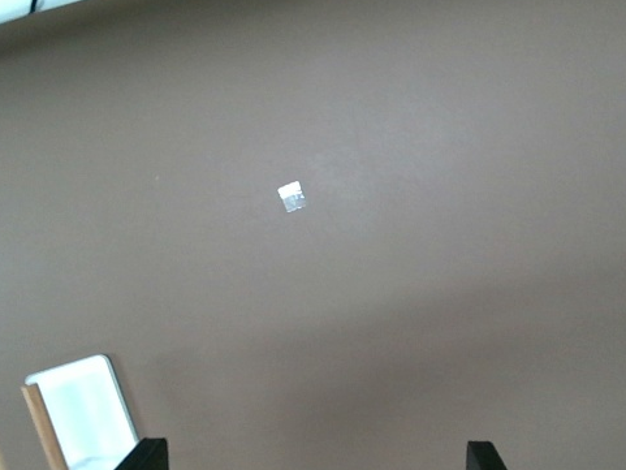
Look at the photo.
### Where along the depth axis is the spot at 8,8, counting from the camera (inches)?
Somewhere near 22.5 inches.

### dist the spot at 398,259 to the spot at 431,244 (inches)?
The distance is about 1.6 inches.

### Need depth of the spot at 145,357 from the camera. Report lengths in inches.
The depth is 24.3 inches.

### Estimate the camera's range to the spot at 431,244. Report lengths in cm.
Somewhere near 57.1 centimeters.

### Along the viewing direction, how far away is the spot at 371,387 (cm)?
Roughly 58.5 centimeters.

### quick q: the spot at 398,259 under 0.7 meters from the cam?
yes

